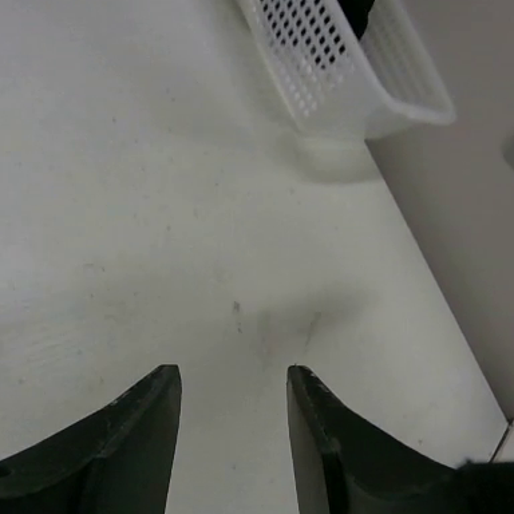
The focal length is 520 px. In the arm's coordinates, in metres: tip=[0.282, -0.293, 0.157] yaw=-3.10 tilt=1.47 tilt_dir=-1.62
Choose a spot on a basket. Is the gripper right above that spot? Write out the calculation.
Basket: at (344, 87)
Going straight down, the gripper lands at: (24, 478)
Offset right in the picture ≈ 0.186 m
Offset up in the picture ≈ 0.382 m
Picture right, in the arm's axes = (cos(yaw), sin(yaw)) = (cos(-3.10), sin(-3.10)) = (-0.999, -0.042)
Picture up, in the arm's axes = (-sin(yaw), cos(yaw)) = (0.042, -0.999)
Move = offset right * picture right + offset up * picture up = 0.186 * (-0.999, -0.042) + 0.382 * (0.042, -0.999) = (-0.170, -0.389) m
Target = tip + move = (0.282, -0.293) + (-0.170, -0.389) = (0.112, -0.682) m
Distance to move = sqrt((-0.170)^2 + (-0.389)^2) = 0.425 m
Lined up (within 0.02 m)? 0.425 >= 0.02, so no
